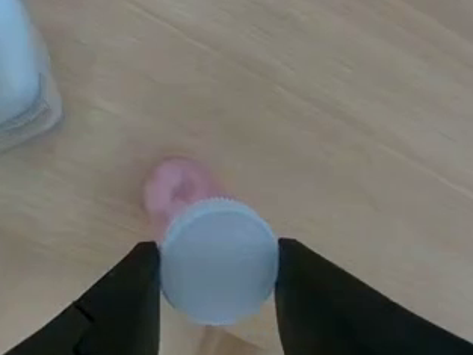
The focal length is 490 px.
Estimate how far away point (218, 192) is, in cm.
16.2
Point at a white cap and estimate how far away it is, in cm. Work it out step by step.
Pixel: (218, 248)
Endpoints: (219, 198), (219, 324)
Size in the image = 324 - 198 = 126 px
Physical size ≈ 2.7 cm
Depth = focal length * physical size / size in the image = 490 * 2.7 / 126 = 10.5 cm
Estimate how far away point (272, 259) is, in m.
0.10
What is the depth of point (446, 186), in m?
0.17
